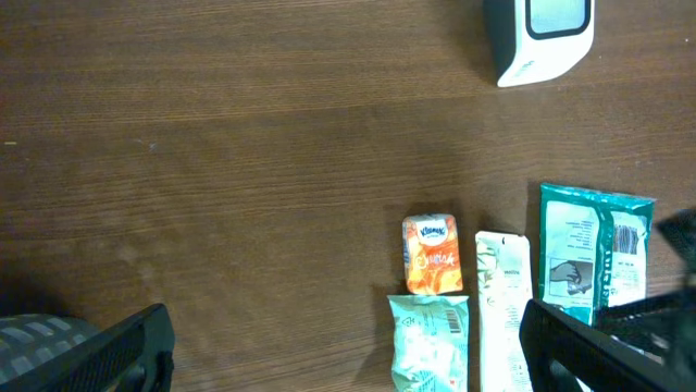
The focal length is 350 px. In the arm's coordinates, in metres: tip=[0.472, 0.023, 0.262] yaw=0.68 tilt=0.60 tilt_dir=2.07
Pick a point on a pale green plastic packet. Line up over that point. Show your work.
Pale green plastic packet: pixel (431, 317)
Going straight down, the gripper lands at: (315, 264)
Offset right in the image ≈ 0.113 m
Offset up in the image ≈ -0.050 m
Image right, in the arm's axes = (cos(yaw), sin(yaw)) = (cos(0.68), sin(0.68)) = (0.778, 0.629)
Image up, in the arm's axes = (-sin(yaw), cos(yaw)) = (-0.629, 0.778)
Move = offset right * image right + offset up * image up = 0.113 * (0.778, 0.629) + (-0.050) * (-0.629, 0.778) = (0.119, 0.032) m
Goal = tip + move = (0.472, 0.023) + (0.119, 0.032) = (0.591, 0.055) m
Length of the move = sqrt(0.119^2 + 0.032^2) = 0.123 m
Lined up already (within 0.02 m)? 0.123 >= 0.02, so no
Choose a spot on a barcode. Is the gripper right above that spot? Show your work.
Barcode: pixel (624, 233)
Going straight down, the gripper lands at: (315, 264)
Offset right in the image ≈ 0.345 m
Offset up in the image ≈ 0.034 m
Image right, in the arm's axes = (cos(yaw), sin(yaw)) = (cos(0.68), sin(0.68)) = (0.778, 0.629)
Image up, in the arm's axes = (-sin(yaw), cos(yaw)) = (-0.629, 0.778)
Move = offset right * image right + offset up * image up = 0.345 * (0.778, 0.629) + 0.034 * (-0.629, 0.778) = (0.247, 0.243) m
Goal = tip + move = (0.472, 0.023) + (0.247, 0.243) = (0.719, 0.266) m
Length of the move = sqrt(0.247^2 + 0.243^2) = 0.346 m
Lined up (within 0.02 m)? 0.346 >= 0.02, so no
